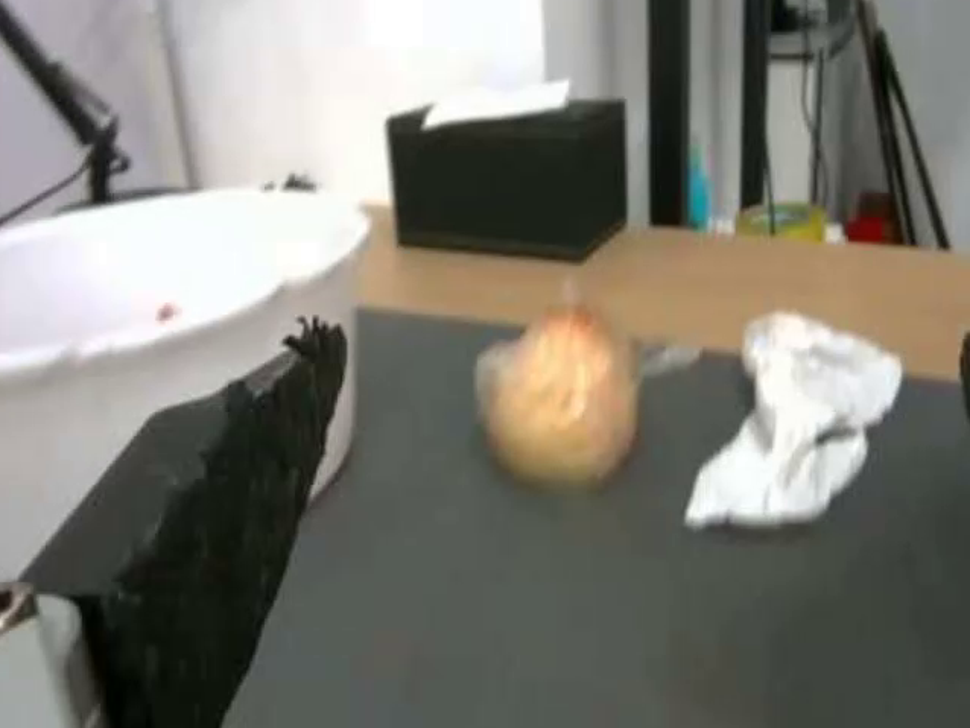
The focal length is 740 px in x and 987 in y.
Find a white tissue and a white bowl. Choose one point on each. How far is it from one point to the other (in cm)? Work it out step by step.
White tissue: at (469, 105), depth ≈ 71.8 cm
White bowl: at (160, 272), depth ≈ 46.0 cm
Gap across the image ≈ 20.6 cm
Depth gap = 71.8 − 46.0 = 25.8 cm
Distance = √(gap across the image² + depth gap²) = √(20.6² + 25.8²) = 33.0 cm
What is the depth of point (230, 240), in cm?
46.3
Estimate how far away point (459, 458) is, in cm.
38.9
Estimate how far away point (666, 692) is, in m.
0.270
